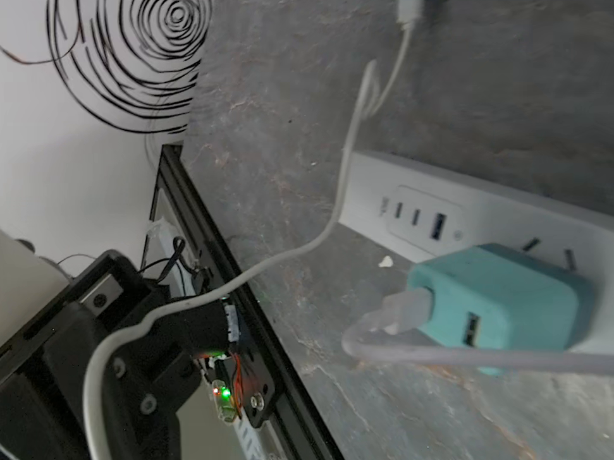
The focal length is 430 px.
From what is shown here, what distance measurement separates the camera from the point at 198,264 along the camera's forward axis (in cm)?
54.1

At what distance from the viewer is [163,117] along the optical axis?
0.656 metres

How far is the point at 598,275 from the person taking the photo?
0.665 feet

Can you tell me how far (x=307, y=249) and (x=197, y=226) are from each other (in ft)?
0.753

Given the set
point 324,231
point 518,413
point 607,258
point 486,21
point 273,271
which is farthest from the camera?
point 273,271

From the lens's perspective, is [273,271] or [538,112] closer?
[538,112]

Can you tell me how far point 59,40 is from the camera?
0.520 meters

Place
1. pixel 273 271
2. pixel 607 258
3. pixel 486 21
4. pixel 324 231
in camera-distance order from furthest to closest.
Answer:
1. pixel 273 271
2. pixel 324 231
3. pixel 486 21
4. pixel 607 258

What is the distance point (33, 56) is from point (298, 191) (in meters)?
0.429

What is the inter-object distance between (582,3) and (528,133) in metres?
0.060

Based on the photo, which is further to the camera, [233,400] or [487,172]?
[233,400]

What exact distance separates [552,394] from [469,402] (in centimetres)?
3.8

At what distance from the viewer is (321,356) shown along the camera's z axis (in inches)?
14.12

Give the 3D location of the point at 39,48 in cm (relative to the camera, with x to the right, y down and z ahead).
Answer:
(-36.8, -23.8, 51.2)

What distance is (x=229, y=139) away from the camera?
20.64 inches

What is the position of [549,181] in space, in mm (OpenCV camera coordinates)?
(110, -22, 243)

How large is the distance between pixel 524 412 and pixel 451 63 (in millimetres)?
186

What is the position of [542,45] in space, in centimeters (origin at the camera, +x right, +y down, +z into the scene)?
(11.4, -8.8, 25.6)

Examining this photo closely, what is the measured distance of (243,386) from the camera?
0.447 meters

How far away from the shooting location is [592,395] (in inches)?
8.74

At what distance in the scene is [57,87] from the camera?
1.797 ft

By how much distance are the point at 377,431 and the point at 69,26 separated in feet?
1.884

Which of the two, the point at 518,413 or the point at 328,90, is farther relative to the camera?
the point at 328,90
